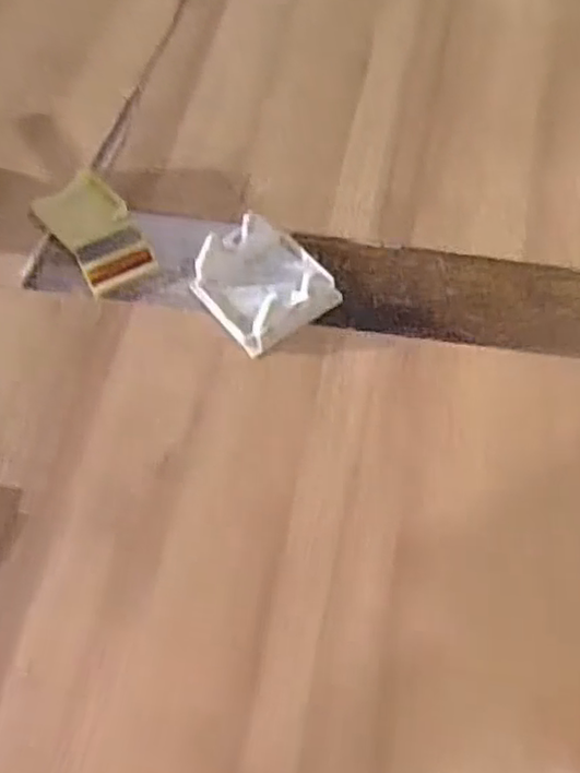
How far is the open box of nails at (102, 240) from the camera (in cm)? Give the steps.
Edge pixels: (63, 187), (133, 281)
True size ≈ 11.7 cm
Apparent size = sqrt((133 - 63)^2 + (281 - 187)^2) = 117 px
Focal length ≈ 760 px
Depth = focal length * true size / apparent size = 760 * 11.7 / 117 = 76.0 cm
